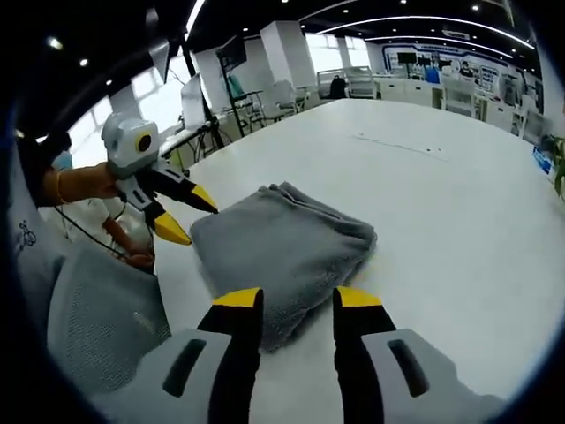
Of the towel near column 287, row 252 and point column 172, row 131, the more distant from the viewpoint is point column 172, row 131.
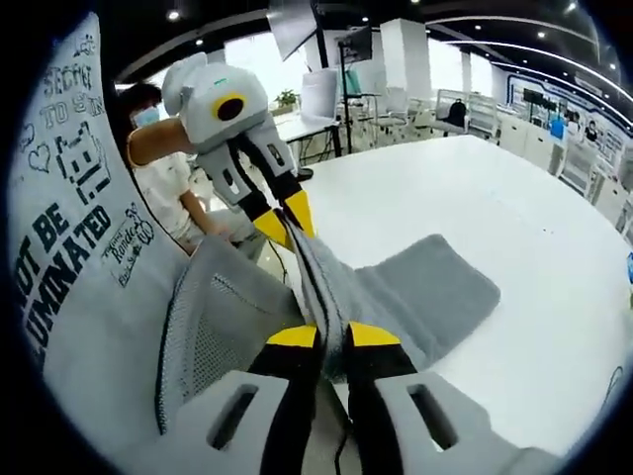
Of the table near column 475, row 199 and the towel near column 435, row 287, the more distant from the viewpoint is the table.
